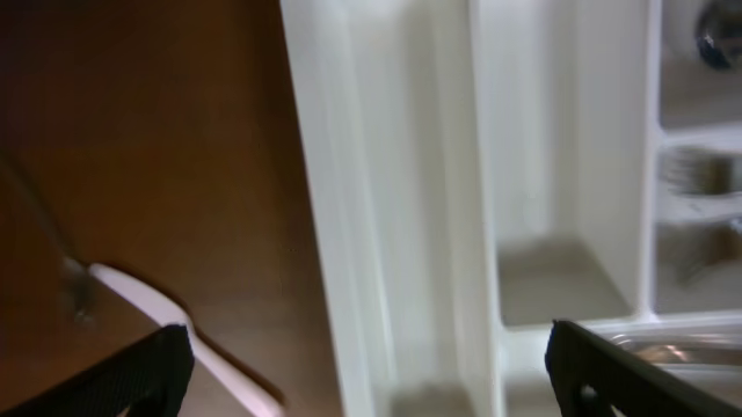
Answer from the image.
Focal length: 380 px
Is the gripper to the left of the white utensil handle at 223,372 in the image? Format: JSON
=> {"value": false}
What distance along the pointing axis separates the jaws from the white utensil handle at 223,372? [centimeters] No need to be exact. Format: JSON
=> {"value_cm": 13}
